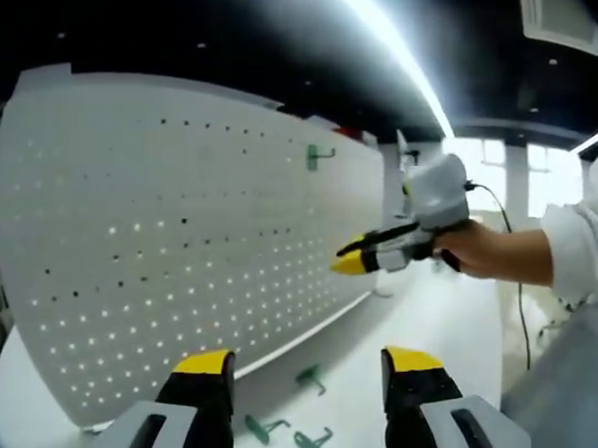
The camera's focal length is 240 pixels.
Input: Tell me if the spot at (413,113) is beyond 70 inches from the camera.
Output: yes
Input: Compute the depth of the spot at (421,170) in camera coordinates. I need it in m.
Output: 0.223 metres from the camera.
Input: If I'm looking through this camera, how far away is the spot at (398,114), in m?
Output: I'd estimate 3.812 metres.
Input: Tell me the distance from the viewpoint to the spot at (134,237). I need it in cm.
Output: 18.4 centimetres.
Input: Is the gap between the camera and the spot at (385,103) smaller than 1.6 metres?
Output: no
